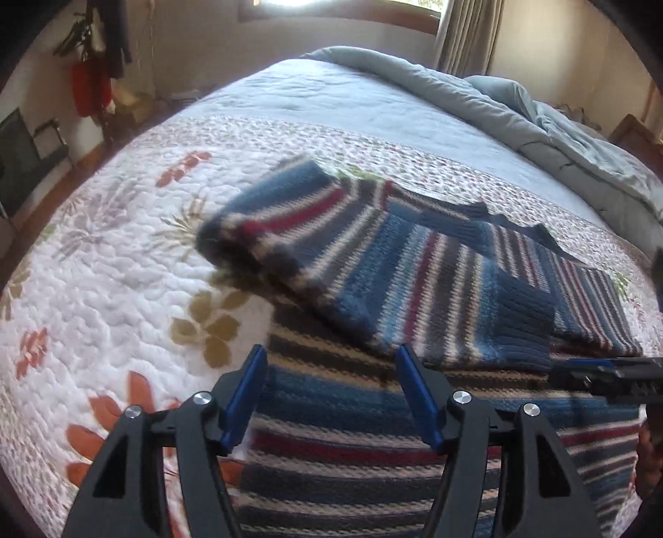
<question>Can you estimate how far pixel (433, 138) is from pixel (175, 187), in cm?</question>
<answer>54.5 centimeters</answer>
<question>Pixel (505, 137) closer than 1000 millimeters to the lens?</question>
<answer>yes</answer>
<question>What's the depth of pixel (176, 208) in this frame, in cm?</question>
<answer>24.6 centimeters</answer>
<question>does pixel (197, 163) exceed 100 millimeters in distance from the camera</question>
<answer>yes</answer>
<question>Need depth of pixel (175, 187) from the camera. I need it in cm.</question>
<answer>26.9 centimeters</answer>
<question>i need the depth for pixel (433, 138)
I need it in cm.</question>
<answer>49.9 centimeters</answer>
